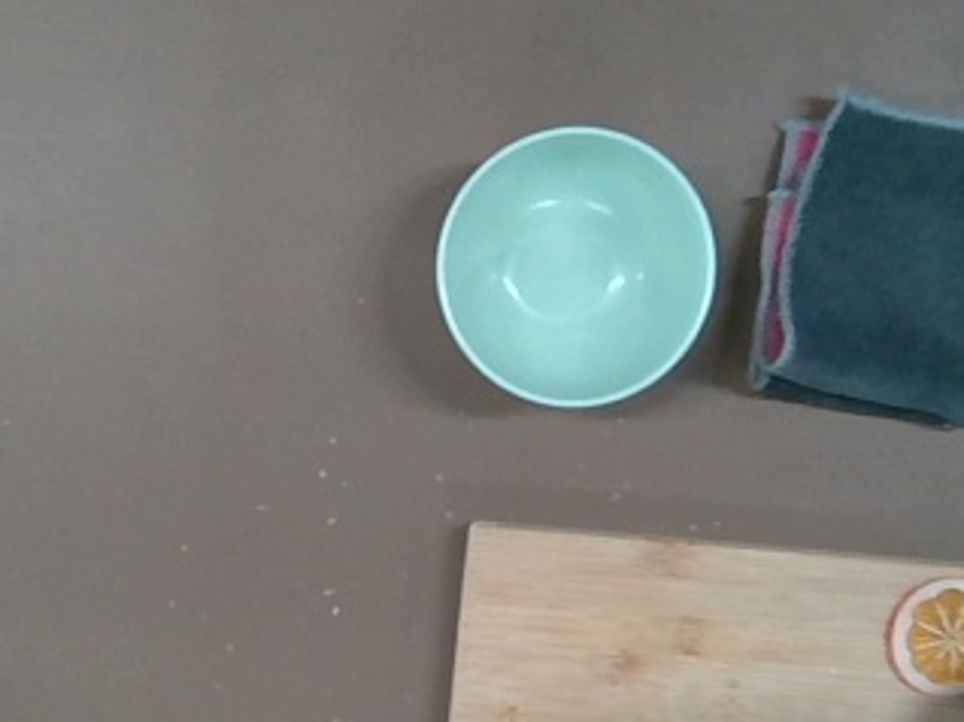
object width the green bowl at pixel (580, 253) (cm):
12.1
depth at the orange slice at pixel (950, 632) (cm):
55.8
